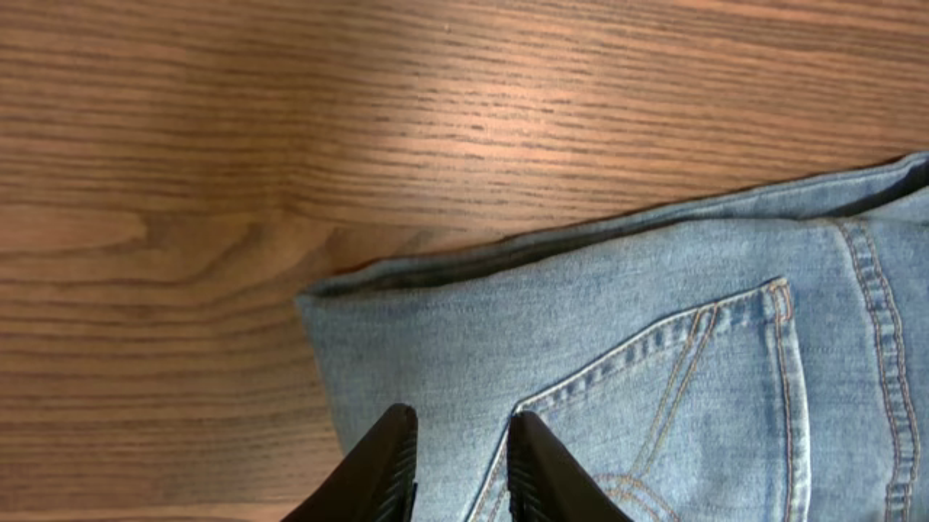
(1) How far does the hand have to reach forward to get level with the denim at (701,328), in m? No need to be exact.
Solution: 0.11 m
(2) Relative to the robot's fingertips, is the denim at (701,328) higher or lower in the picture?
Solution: Higher
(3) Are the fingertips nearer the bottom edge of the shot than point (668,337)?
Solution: Yes
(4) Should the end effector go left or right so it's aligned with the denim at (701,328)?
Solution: Right
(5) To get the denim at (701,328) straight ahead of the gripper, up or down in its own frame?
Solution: Down
